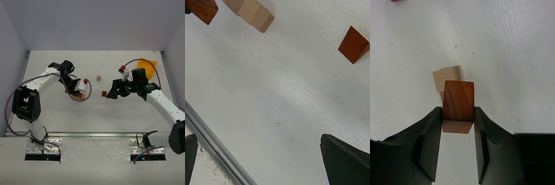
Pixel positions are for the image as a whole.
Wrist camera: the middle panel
Exercise: find the lateral displacement from the fingertips to the held block at (201, 4). I need it in inches. Just the number. Use signs: + is right. Answer: -3.0
How far forward, along the gripper's axis, is the metal rail at (195, 121) from the tips of the jaws? I need it in inches. Just the number. Answer: 7.1
Is the gripper going to be short of the held block at (201, 4) even after moving 3.9 inches in the direction it points? Write 1 for yes and 0 for no. Answer: 1
